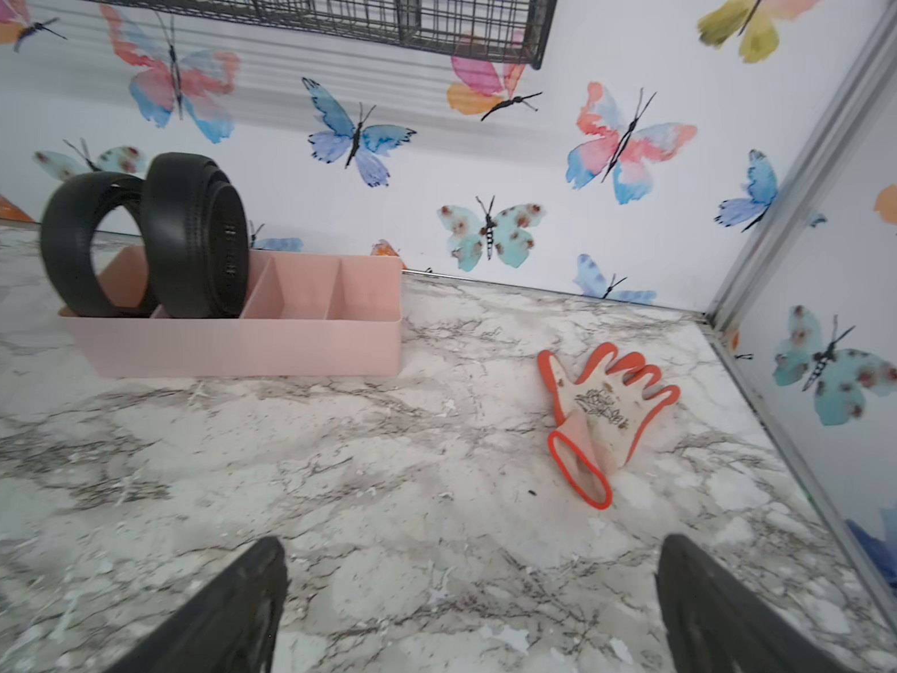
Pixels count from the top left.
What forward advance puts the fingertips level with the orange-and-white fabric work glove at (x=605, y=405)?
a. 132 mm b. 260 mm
b.

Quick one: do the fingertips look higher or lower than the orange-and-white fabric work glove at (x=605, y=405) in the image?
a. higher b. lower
b.

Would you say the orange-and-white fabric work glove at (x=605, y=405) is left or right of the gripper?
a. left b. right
b.

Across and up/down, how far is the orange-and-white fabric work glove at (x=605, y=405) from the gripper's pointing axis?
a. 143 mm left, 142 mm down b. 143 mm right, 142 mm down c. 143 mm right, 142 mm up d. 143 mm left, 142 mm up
b.

